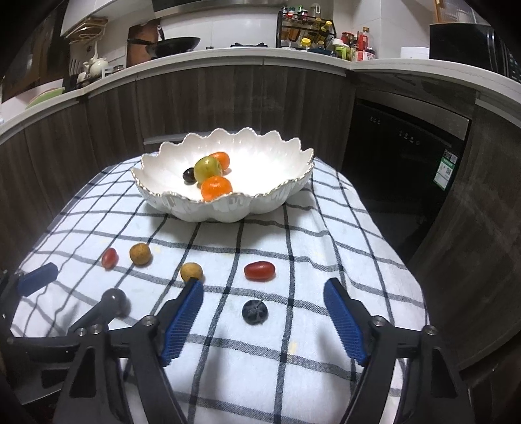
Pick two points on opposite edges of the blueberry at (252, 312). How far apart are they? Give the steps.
True size ≈ 2.2 cm
Edge pixels: (241, 312), (268, 312)
Size in pixels = 268 - 241 = 27 px
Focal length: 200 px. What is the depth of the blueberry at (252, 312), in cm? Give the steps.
Depth = focal length · true size / size in pixels = 200 · 2.2 / 27 = 16.3 cm
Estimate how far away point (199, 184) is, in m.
0.32
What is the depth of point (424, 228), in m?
0.38
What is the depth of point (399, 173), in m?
0.47
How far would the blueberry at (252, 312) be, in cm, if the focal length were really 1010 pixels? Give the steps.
Depth = focal length · true size / size in pixels = 1010 · 2.2 / 27 = 82.3 cm
